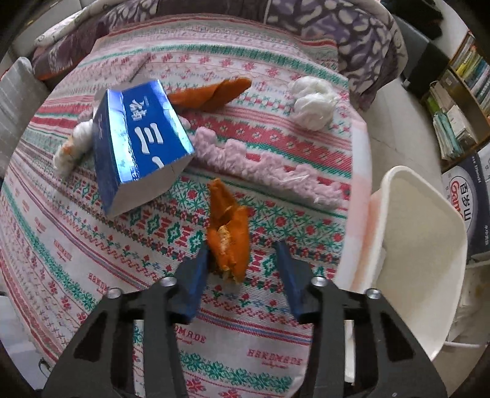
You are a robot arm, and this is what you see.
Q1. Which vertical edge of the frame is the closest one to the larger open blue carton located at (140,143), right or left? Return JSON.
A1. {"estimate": "left"}

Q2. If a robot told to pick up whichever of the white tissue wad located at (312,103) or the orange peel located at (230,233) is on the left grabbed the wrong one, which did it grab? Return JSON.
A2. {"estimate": "the white tissue wad"}

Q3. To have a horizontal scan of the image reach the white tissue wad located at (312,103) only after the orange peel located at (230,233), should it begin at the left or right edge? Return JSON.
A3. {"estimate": "left"}

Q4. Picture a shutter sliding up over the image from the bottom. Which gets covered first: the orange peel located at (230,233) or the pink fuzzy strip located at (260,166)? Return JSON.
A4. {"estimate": "the orange peel"}

